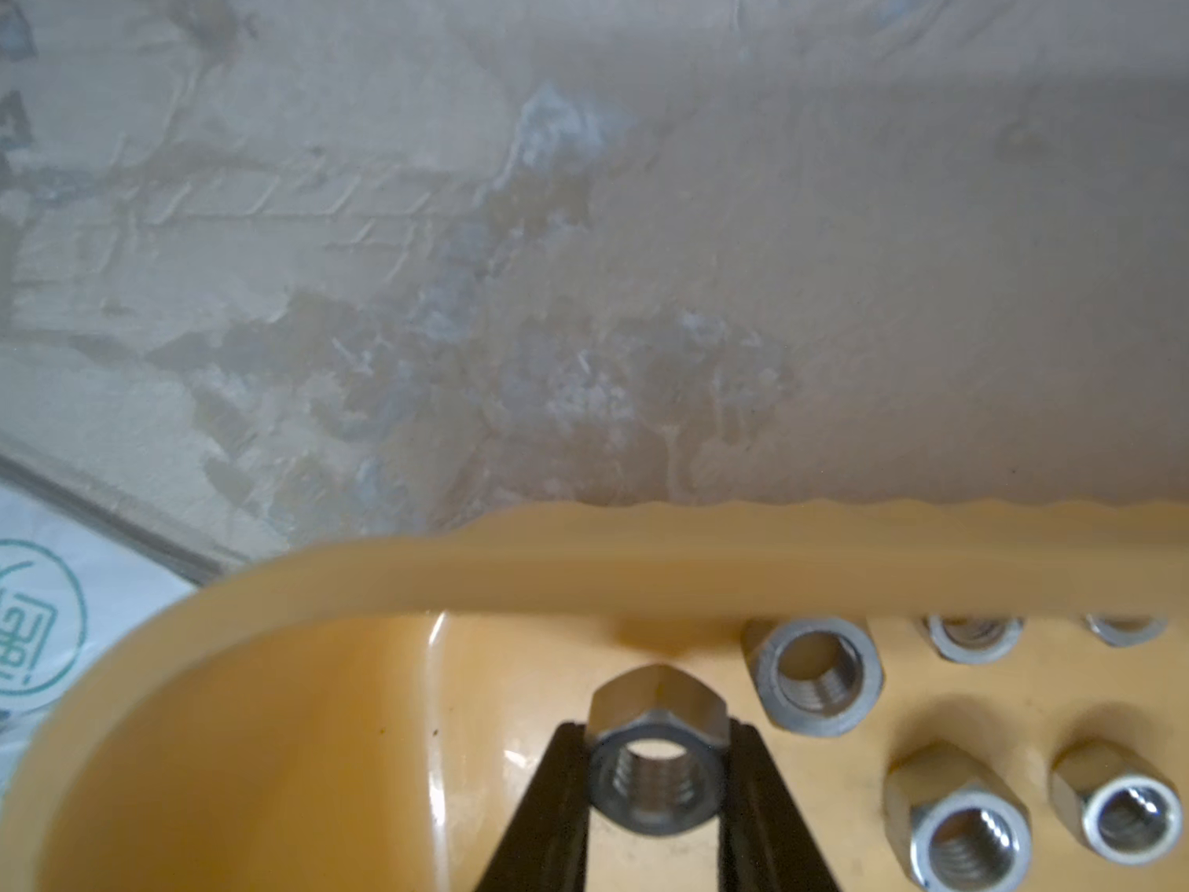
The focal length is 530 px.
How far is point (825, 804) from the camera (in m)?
0.119
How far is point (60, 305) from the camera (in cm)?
11.3
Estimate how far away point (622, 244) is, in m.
0.106
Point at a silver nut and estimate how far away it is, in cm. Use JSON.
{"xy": [955, 820], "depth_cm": 11.4}
